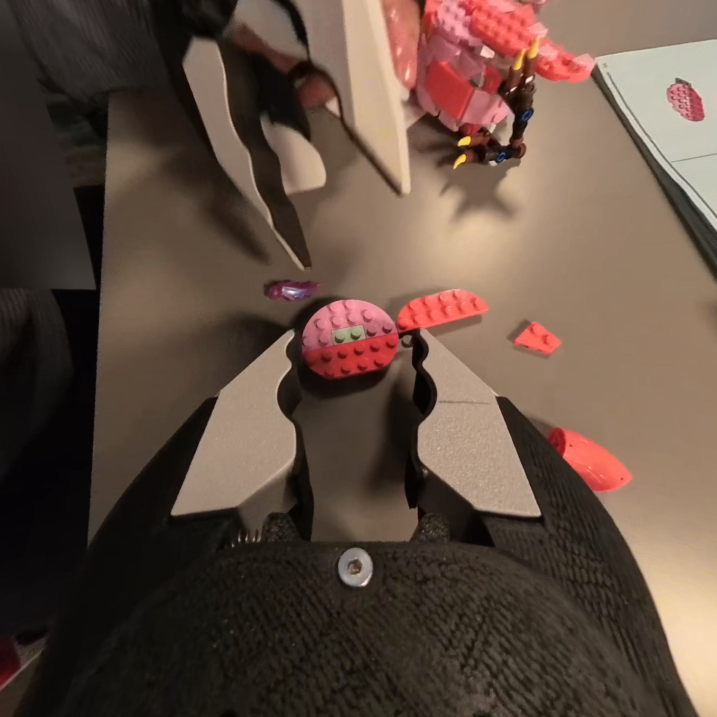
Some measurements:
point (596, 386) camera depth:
5.7 inches
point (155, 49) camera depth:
8.0 inches
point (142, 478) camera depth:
2.7 inches
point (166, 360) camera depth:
6.3 inches
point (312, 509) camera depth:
5.3 inches
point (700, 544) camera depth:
4.8 inches
